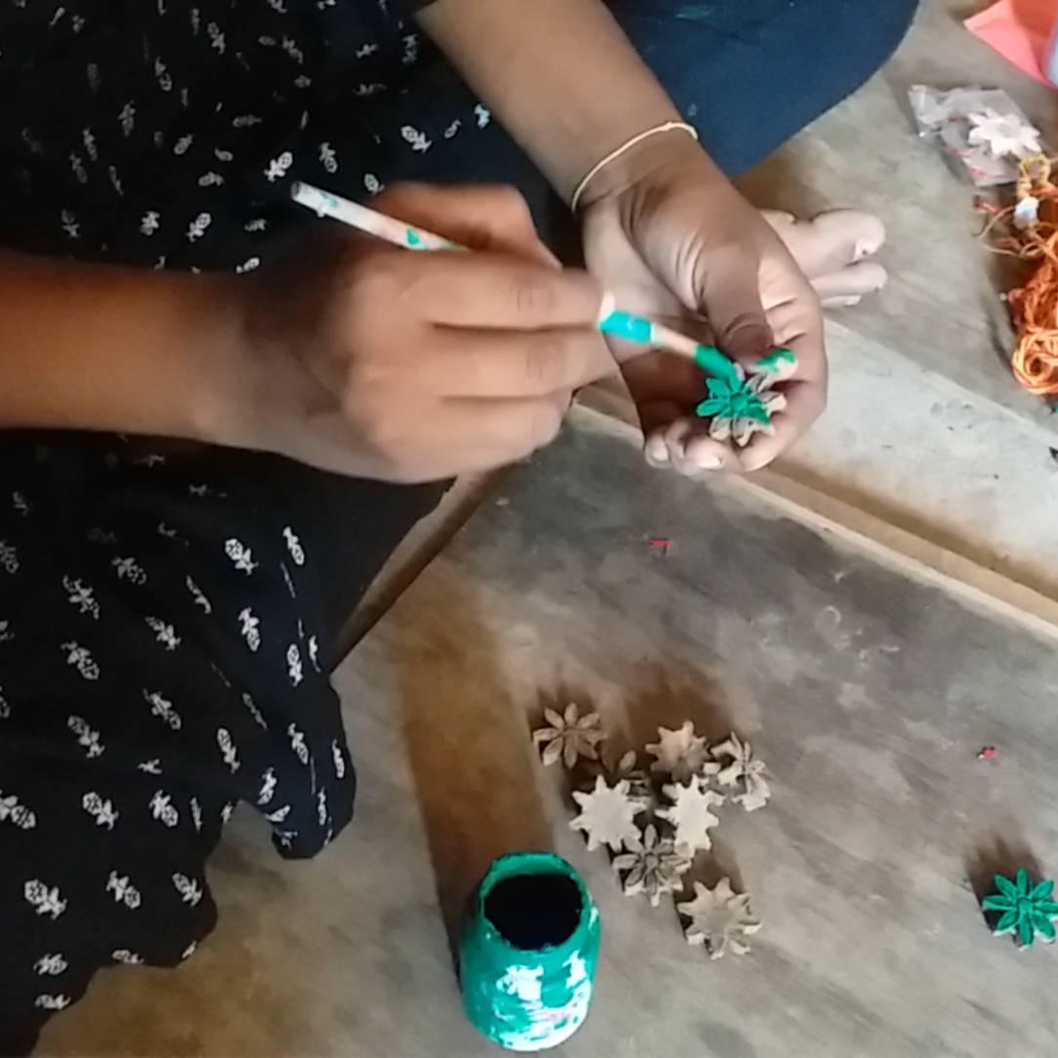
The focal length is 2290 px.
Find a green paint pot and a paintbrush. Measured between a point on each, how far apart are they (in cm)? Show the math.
Green paint pot: at (529, 951), depth ≈ 77.3 cm
Paintbrush: at (437, 241), depth ≈ 71.7 cm
Offset across the image ≈ 23.4 cm
Depth offset = 77.3 - 71.7 = 5.6 cm
Distance = √(offset across the image² + depth offset²) = √(23.4² + 5.6²) = 24.1 cm
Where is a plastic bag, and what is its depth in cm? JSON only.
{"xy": [977, 130], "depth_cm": 108.2}
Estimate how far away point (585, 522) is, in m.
0.964
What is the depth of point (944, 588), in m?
0.947
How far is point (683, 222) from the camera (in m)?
0.815
